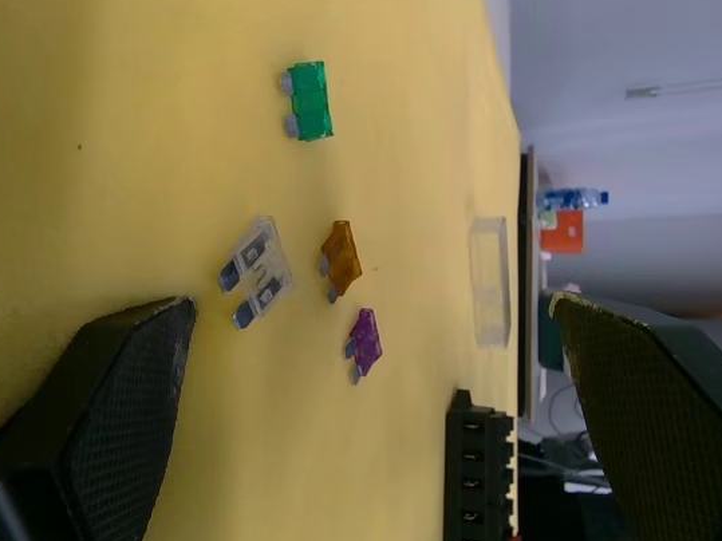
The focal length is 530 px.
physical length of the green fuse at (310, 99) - 0.019 metres
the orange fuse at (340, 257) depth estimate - 0.152 metres
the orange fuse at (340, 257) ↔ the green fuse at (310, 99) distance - 0.045 metres
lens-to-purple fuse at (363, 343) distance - 0.168 metres
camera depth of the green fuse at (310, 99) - 0.133 metres
